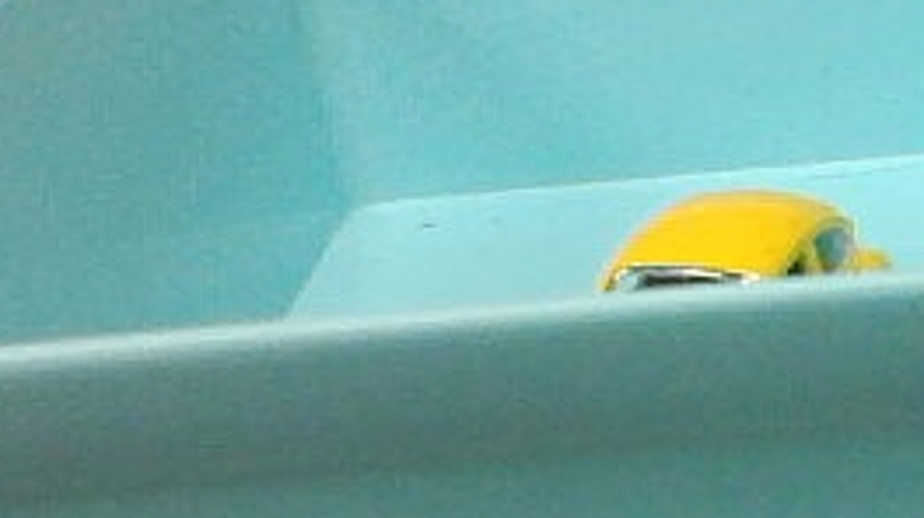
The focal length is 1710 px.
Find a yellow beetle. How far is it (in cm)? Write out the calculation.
Location: (740, 232)
Endpoints: (621, 246), (851, 226)
Size in pixels = √((851 - 621)² + (246 - 226)²) = 231 px
Real size ≈ 4.5 cm
Distance from the camera = focal length × real size / size in pixels = 1710 × 4.5 / 231 = 33.3 cm
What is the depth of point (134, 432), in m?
0.141
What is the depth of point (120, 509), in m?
0.145
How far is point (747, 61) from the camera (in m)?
0.437
